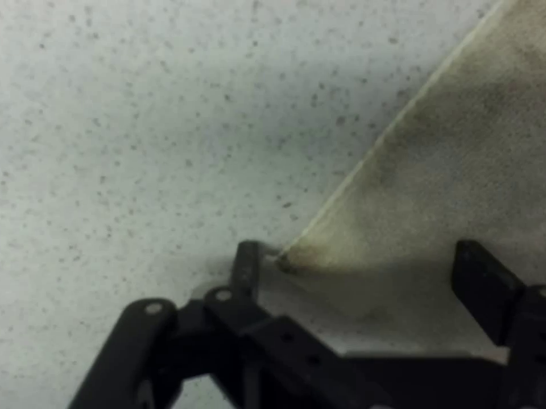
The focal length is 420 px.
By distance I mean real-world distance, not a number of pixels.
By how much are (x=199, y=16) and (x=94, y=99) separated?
0.142 ft

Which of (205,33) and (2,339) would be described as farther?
(2,339)

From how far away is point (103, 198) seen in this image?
15.2cm

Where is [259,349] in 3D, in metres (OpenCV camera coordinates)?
(-0.003, 0.032, 0.091)

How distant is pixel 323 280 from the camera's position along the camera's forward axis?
171 millimetres

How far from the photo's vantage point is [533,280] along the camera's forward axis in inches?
6.83

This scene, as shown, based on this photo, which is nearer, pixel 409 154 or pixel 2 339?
pixel 409 154

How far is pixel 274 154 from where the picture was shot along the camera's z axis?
14.6 centimetres

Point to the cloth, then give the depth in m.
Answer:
(524,141), 0.146 m

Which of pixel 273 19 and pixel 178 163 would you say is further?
pixel 178 163

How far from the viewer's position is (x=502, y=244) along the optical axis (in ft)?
0.542

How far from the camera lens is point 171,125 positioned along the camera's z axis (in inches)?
5.51

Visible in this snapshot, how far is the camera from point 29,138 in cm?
14.1

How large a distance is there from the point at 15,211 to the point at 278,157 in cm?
9.8

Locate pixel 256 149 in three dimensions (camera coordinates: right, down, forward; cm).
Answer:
(-0.6, -1.9, 14.5)

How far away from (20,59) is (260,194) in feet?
0.285

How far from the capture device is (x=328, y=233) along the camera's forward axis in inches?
6.34

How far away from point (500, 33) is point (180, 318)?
129 mm
